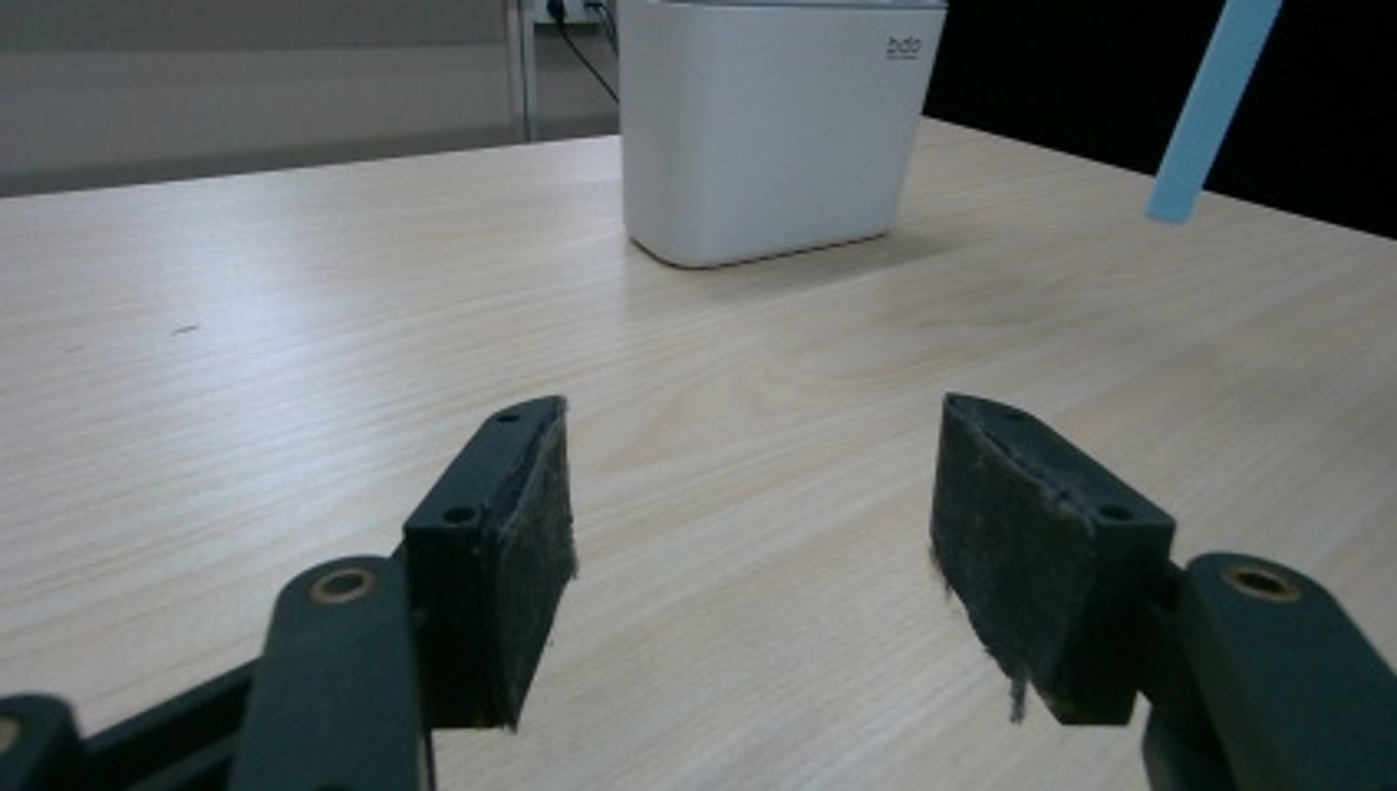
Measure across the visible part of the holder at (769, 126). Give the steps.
True size ~ 14.3 cm
Opposite edges: (621, 133), (914, 133)
Size in the image = 914 - 621 = 293 px
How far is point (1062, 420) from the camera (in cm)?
24.7
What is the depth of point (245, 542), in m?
0.176
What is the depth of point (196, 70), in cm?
128.2
